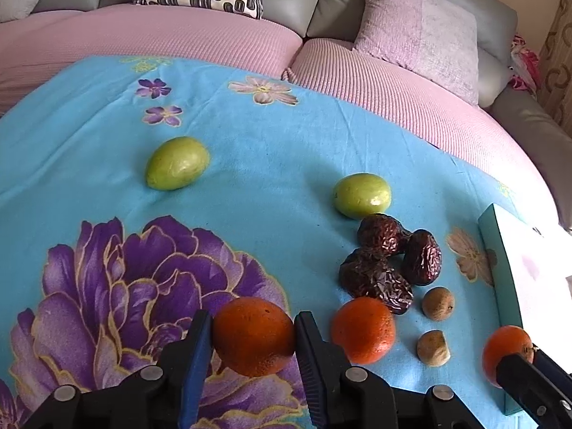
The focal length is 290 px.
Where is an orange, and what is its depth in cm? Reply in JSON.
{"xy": [254, 336], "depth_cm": 10.7}
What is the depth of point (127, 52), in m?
0.40
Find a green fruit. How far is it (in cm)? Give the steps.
Position in the image: (179, 161)
Endpoints: (152, 188), (199, 141)
Size in pixels = √((199 − 152)² + (188 − 141)²) = 66 px
True size ≈ 4.9 cm
Depth = focal length × true size / size in pixels = 290 × 4.9 / 66 = 21.5 cm
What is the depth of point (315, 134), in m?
0.29
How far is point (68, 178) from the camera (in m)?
0.20
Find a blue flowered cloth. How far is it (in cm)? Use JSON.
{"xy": [38, 269], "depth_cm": 14.9}
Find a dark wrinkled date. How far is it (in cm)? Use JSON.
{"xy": [422, 262], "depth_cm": 18.7}
